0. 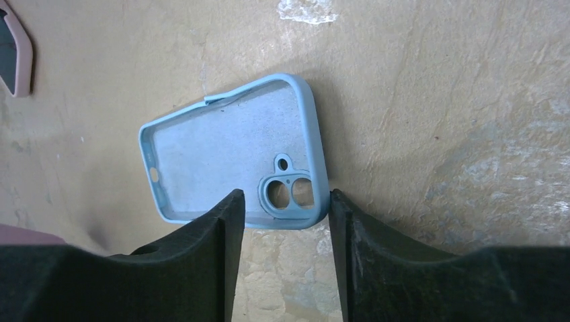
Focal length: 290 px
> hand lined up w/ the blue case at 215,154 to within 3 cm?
no
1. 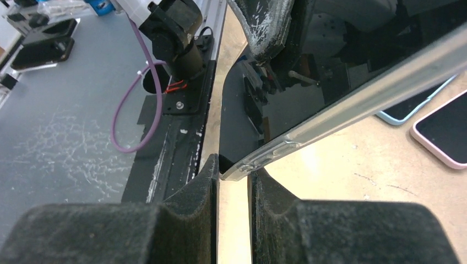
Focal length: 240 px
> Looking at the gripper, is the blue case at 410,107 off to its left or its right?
right
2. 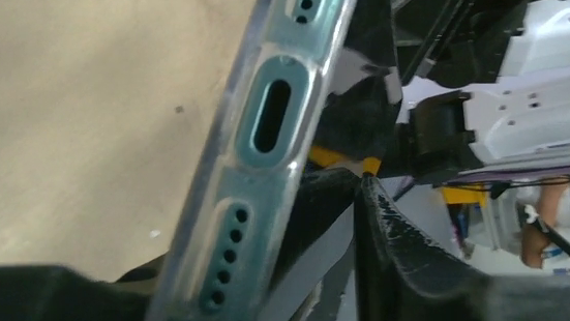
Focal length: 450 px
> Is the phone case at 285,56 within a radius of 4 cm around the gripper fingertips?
no
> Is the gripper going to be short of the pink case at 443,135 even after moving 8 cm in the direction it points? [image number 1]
yes
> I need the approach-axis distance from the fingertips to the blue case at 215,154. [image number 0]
4.2 cm
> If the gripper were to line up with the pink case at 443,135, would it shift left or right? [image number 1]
right
